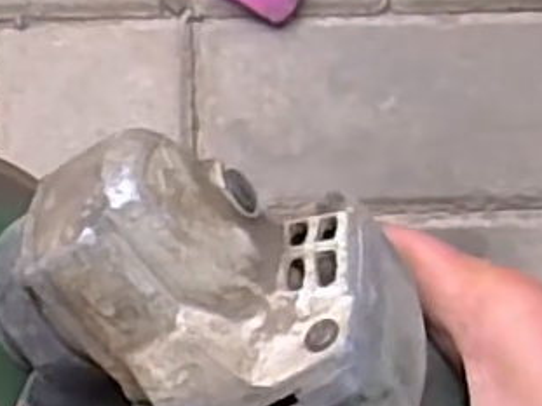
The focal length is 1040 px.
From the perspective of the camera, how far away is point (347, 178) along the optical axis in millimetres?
517

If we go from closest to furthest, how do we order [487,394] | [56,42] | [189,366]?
[189,366] → [487,394] → [56,42]

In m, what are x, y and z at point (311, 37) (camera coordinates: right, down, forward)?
(0.019, -0.081, 0.509)

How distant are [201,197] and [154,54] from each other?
27.1 centimetres

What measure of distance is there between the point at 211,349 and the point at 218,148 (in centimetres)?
28.6

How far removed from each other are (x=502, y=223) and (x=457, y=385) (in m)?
0.271

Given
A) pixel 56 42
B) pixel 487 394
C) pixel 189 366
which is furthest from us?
pixel 56 42

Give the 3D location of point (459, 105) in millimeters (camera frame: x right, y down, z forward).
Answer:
(92, -48, 521)

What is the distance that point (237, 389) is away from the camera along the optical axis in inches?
8.96

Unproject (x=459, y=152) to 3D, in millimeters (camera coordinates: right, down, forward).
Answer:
(92, -25, 522)

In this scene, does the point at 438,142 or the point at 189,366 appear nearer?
the point at 189,366

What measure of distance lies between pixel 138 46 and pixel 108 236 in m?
0.289

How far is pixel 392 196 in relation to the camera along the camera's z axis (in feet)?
1.717

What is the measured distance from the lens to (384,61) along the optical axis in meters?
0.514

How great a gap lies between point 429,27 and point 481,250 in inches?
4.40

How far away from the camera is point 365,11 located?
0.514 meters

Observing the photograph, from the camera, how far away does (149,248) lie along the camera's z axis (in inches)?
8.84

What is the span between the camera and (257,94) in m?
0.507

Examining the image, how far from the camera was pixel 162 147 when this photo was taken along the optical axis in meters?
0.243

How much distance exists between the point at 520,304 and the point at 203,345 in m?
0.085

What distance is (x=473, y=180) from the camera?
20.61 inches

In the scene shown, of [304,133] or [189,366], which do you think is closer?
[189,366]

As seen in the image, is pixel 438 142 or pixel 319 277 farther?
pixel 438 142
